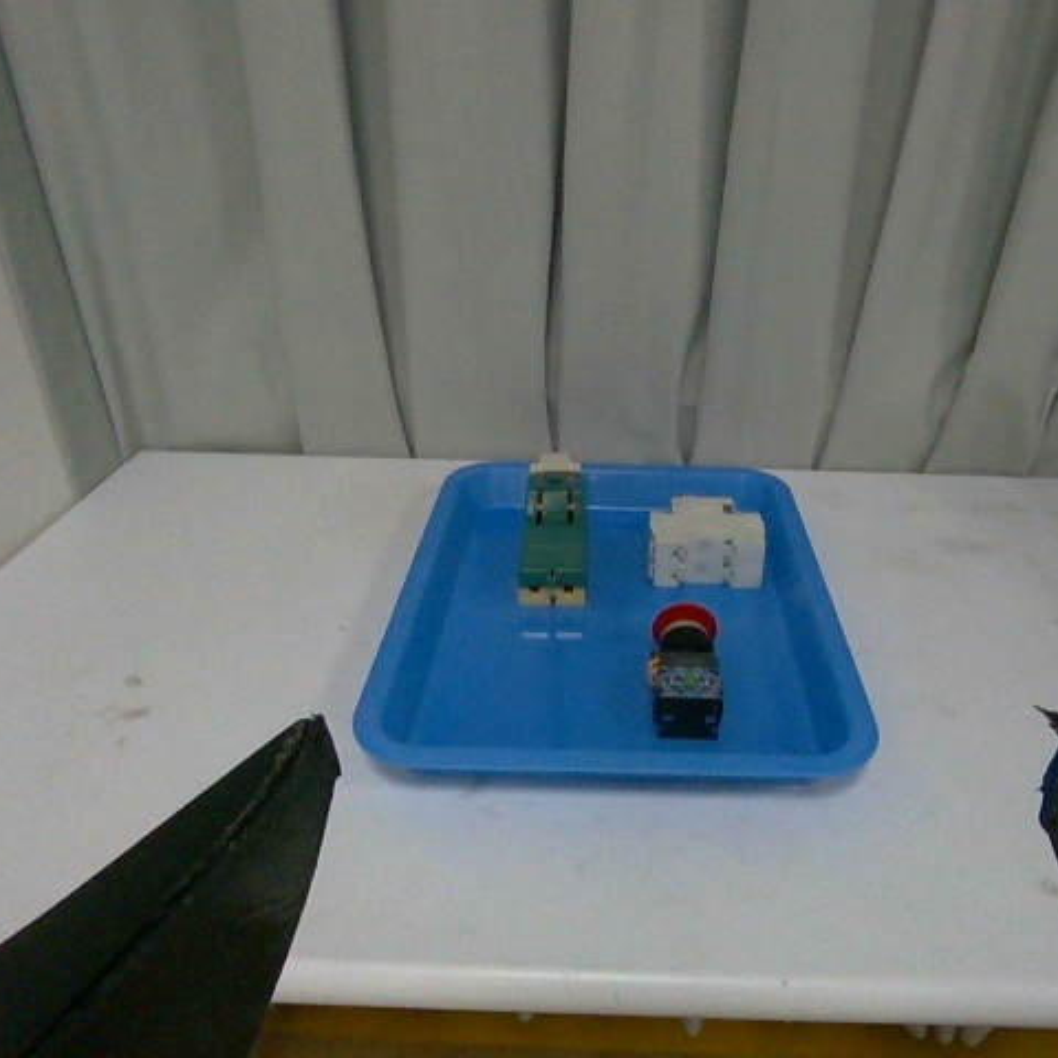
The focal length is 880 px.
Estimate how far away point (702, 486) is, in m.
0.693
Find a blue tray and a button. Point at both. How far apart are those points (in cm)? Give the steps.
Blue tray: at (470, 704), depth ≈ 49.9 cm
Button: at (686, 671), depth ≈ 47.4 cm
Offset across the image ≈ 12.2 cm
Depth offset = 49.9 - 47.4 = 2.5 cm
Total distance = √(offset across the image² + depth offset²) = √(12.2² + 2.5²) = 12.5 cm
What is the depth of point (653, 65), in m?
0.576
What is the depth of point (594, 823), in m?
0.427
